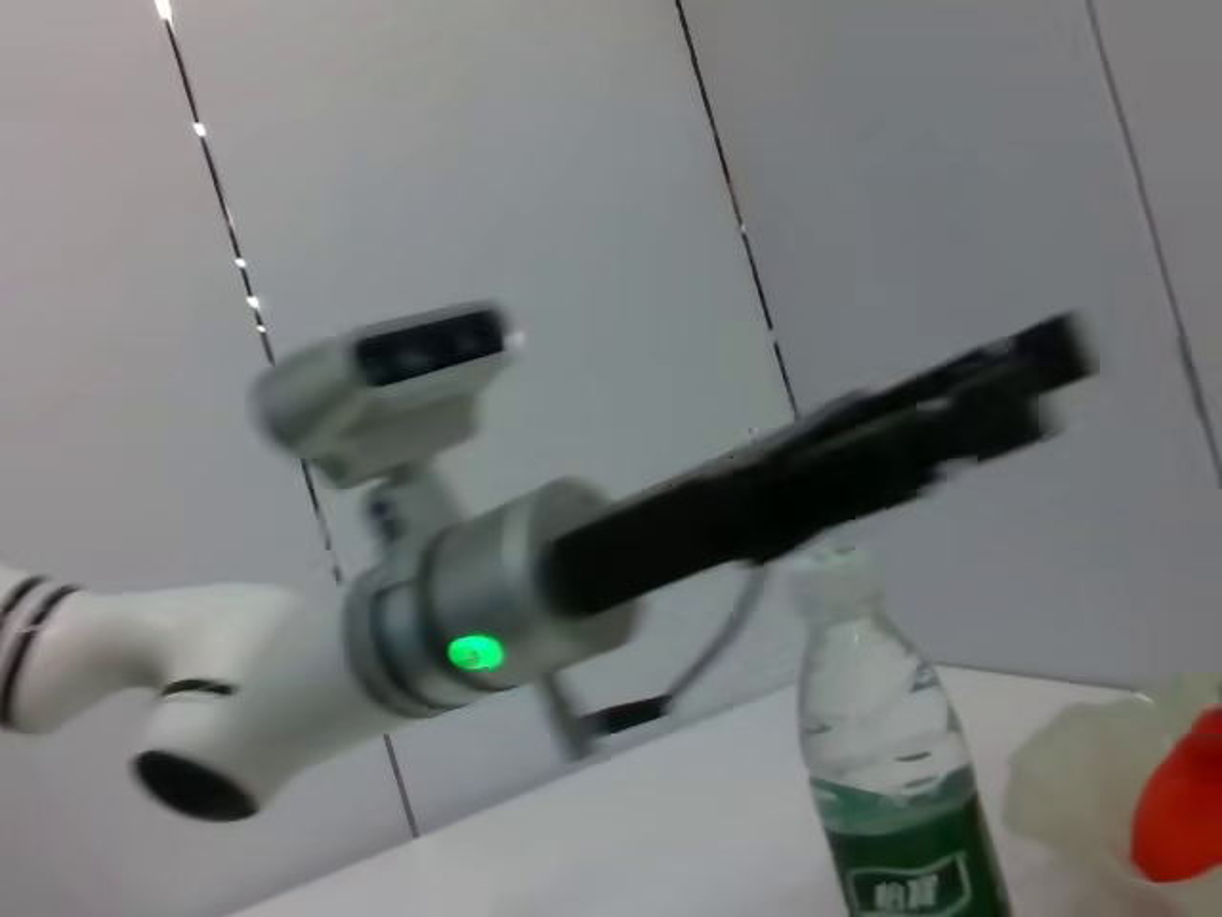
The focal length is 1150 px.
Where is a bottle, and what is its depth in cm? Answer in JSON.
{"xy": [884, 746], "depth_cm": 41.5}
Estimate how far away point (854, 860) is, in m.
0.419
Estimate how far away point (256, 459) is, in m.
0.862
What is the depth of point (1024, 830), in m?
0.453
